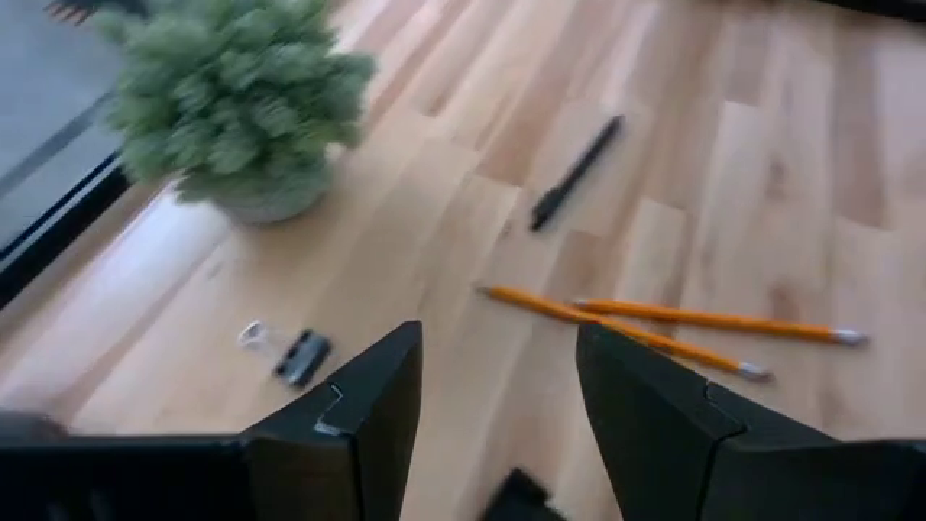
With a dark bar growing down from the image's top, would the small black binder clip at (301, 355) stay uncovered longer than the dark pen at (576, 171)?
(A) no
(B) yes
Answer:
B
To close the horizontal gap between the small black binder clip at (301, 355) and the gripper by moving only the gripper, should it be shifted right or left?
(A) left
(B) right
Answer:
A
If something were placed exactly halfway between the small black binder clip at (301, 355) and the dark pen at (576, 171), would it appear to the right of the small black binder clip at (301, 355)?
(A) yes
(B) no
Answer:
A
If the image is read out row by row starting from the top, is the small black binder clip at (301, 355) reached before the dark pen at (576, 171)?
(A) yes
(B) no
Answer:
B
